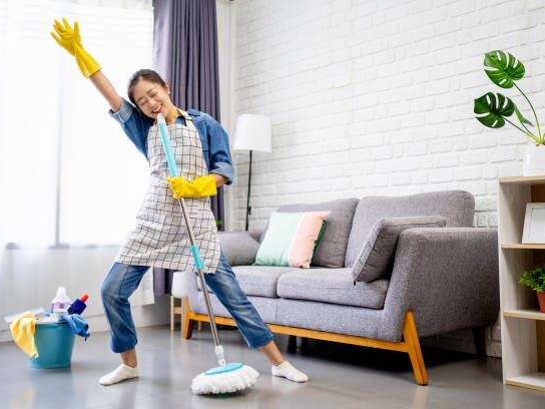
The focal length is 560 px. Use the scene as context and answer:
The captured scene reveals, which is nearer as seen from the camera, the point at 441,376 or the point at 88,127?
the point at 441,376

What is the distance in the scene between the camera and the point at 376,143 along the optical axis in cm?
351

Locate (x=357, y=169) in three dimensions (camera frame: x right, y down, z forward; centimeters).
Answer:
(54, -22, 361)

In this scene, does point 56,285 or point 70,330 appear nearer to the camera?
point 70,330

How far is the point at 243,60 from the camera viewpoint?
4.56 metres

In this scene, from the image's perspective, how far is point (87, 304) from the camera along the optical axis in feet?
12.1

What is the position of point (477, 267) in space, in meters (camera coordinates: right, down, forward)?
(0.96, 0.29, 2.65)

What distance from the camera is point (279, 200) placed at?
4.16 metres

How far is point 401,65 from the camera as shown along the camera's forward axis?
3.40m

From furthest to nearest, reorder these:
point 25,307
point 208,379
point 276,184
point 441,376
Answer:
point 276,184 > point 25,307 > point 441,376 > point 208,379

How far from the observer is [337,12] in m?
3.81

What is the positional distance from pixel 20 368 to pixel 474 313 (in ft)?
7.18

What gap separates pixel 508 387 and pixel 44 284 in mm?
2708

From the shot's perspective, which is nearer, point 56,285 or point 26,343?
point 26,343

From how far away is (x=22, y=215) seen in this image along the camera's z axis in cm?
343

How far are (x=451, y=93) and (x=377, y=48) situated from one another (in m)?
0.63

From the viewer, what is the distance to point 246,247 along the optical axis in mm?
3578

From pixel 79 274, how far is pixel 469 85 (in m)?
2.66

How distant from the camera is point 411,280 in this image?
236 centimetres

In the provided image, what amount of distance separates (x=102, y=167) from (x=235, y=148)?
3.06 ft

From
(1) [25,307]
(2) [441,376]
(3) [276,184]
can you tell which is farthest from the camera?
(3) [276,184]

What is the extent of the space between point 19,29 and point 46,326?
1.93m

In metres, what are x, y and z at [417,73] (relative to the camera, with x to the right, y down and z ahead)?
(0.85, -0.77, 3.32)
